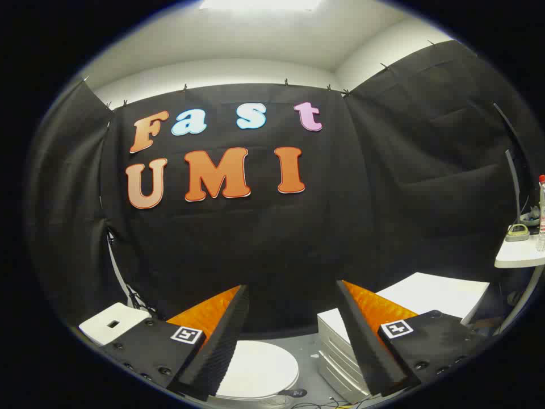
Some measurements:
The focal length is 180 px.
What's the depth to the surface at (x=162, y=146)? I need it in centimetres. About 106.9 centimetres from the camera.
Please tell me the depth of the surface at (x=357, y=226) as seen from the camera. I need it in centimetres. It's about 125.6 centimetres away.
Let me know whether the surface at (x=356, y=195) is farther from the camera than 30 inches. Yes.
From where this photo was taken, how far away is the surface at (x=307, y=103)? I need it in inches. Roughly 50.1 inches from the viewpoint.
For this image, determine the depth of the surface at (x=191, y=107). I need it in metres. Close to 1.099 metres.
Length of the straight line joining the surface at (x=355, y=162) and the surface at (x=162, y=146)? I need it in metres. Around 1.464 metres, point to point.
